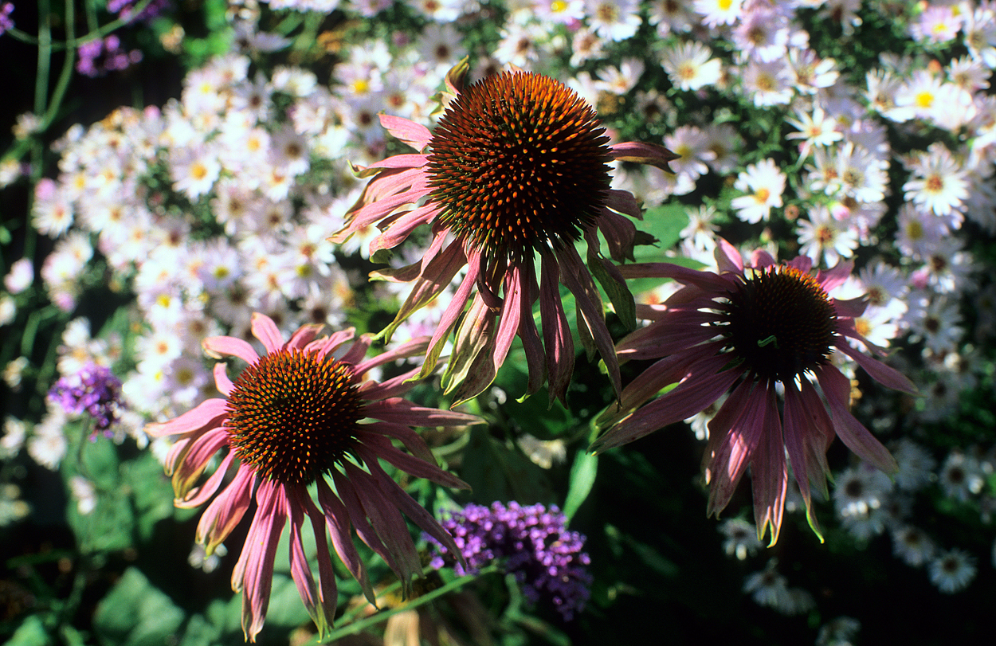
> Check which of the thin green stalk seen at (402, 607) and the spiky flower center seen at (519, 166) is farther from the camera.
thin green stalk
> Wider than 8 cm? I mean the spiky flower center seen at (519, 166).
no
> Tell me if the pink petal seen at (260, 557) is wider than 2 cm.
no
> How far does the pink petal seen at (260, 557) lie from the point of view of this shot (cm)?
16.5
